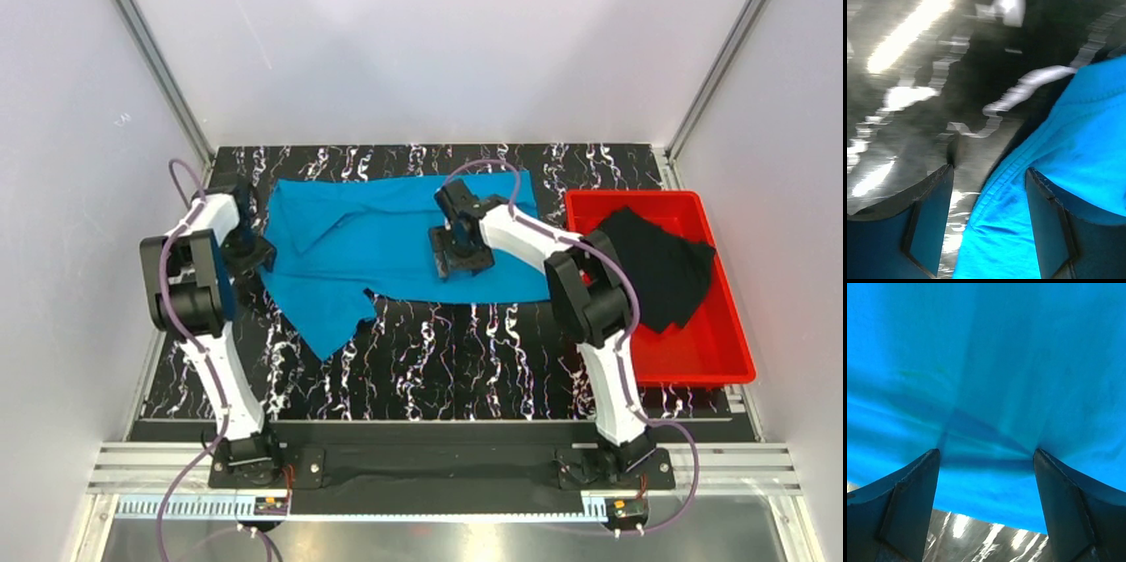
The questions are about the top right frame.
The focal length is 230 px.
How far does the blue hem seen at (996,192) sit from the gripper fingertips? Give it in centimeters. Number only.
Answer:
1.9
